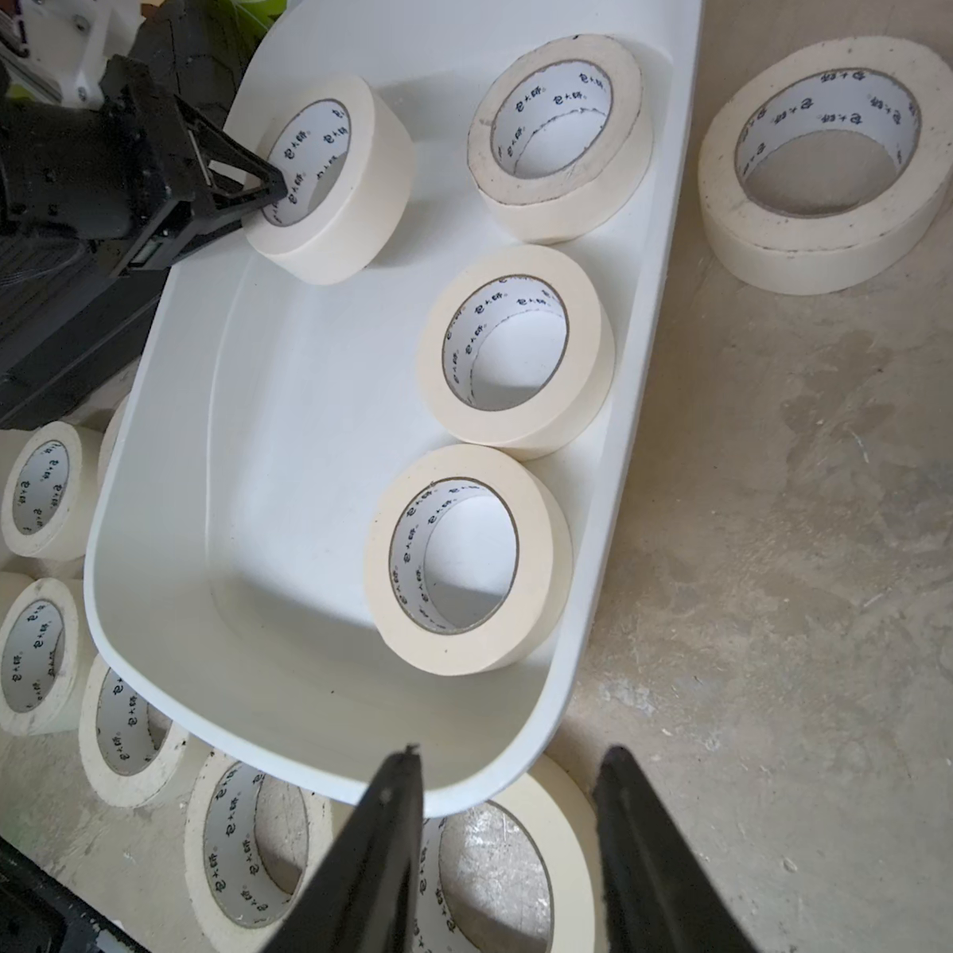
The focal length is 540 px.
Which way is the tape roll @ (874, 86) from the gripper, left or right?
right
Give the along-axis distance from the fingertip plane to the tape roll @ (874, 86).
26.4 centimetres
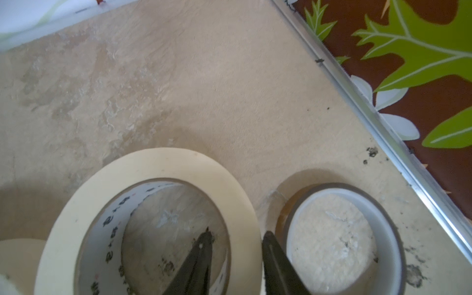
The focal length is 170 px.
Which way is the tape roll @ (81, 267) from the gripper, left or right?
left
